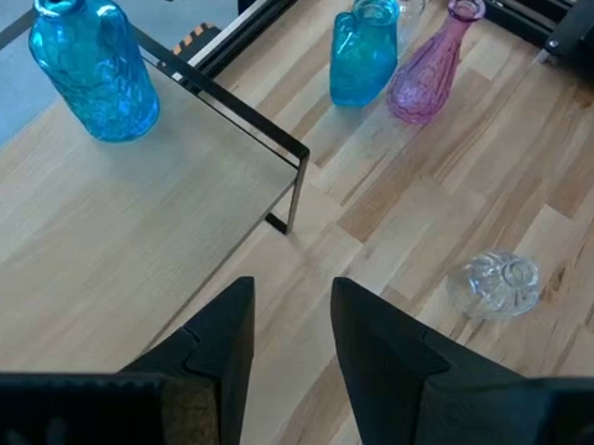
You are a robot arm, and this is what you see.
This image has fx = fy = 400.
Q1. how far away is the point at 298,22 from the camera in this shot
I need it in millimeters. Tell me briefly.
A1. The camera is 552 mm from the point at 298,22.

Q2. How much farther than the point at 52,136 is the point at 577,372 from the camera (millimeters)? Tell me briefly.
A2. 119 mm, approximately.

Q3. How far is the point at 52,136 from the point at 298,22 (millimeters)? Tell me briefly.
A3. Straight line: 378 mm.

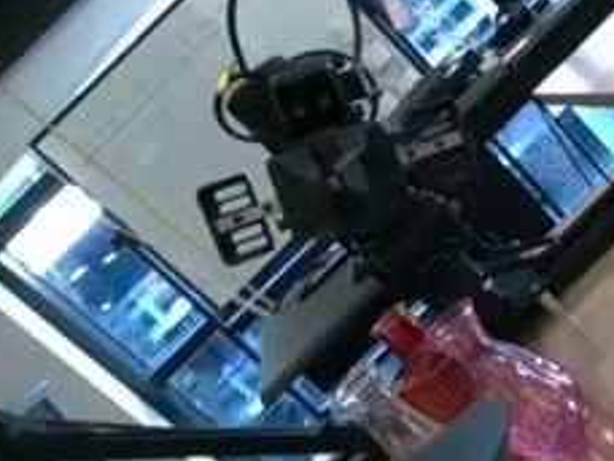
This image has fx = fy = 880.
Q4. how far away is the point at 127,324 from the camera in this shot
I need it in millimeters. Tell me briefly.
A4. The camera is 3802 mm from the point at 127,324.

Q5. How much farther than the point at 607,200 is the point at 332,305 from the camera (millimeters)? Tell me briefly.
A5. 463 mm, approximately.

Q6. How far is the point at 52,1 from the point at 106,82 (millimeters)? Tell me briefly.
A6. Straight line: 380 mm.

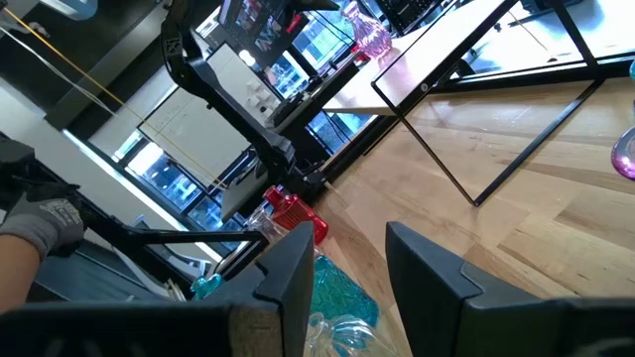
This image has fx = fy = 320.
Q7. how far away is the point at 84,77 from the camera in this shot
I need it in millimeters. Tell me briefly.
A7. The camera is 3161 mm from the point at 84,77.

Q8. How much farther than the point at 416,157 is the point at 79,64 from the camera (millimeters)? Tell me briefly.
A8. 2572 mm, approximately.

Q9. How far is the point at 373,320 from the point at 84,77 (millimeters)? Tell me briefly.
A9. Straight line: 3893 mm.

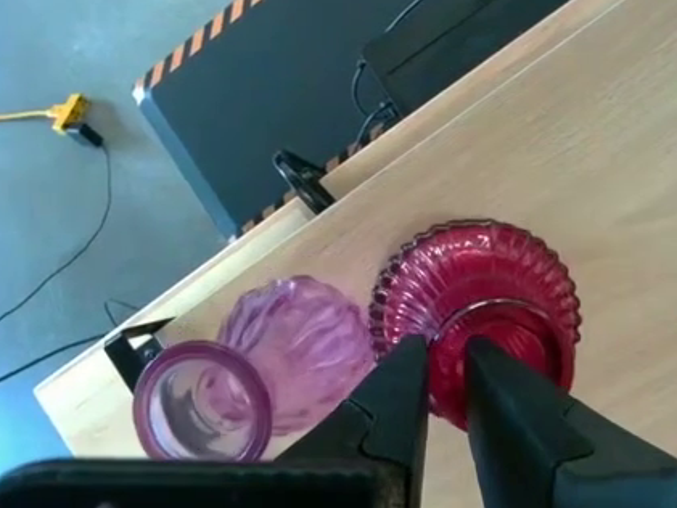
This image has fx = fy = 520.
Q10. how far away is the point at 631,375 from the camera in this shot
I need it in millimeters. Tell me briefly.
A10. The camera is 209 mm from the point at 631,375.

Q11. How much farther than the point at 618,114 is the point at 105,365 from the camera (millimeters)? Tell me briefly.
A11. 228 mm, approximately.

Q12. How far is the point at 629,381 from the point at 105,365 (millimeters)? Tell me briefly.
A12. Straight line: 385 mm.

